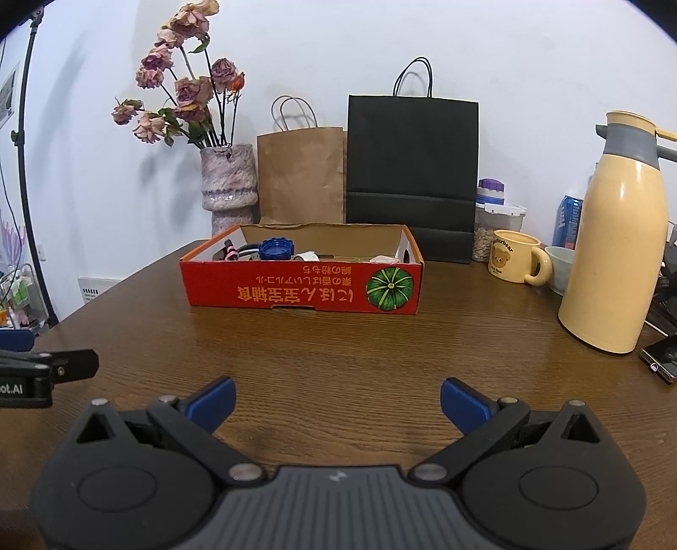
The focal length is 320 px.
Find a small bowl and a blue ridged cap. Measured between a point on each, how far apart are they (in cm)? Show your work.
Small bowl: at (561, 262), depth ≈ 42.5 cm
Blue ridged cap: at (276, 248), depth ≈ 45.1 cm
Difference in the image plane ≈ 45.9 cm
Depth difference = 45.1 - 42.5 = 2.6 cm
Total distance = √(difference in the image plane² + depth difference²) = √(45.9² + 2.6²) = 46.0 cm
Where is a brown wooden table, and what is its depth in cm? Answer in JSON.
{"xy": [339, 351], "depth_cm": 32.8}
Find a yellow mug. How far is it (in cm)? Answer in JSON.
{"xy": [516, 262], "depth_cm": 48.5}
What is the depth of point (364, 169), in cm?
55.5
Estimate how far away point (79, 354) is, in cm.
13.7
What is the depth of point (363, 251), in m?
0.59
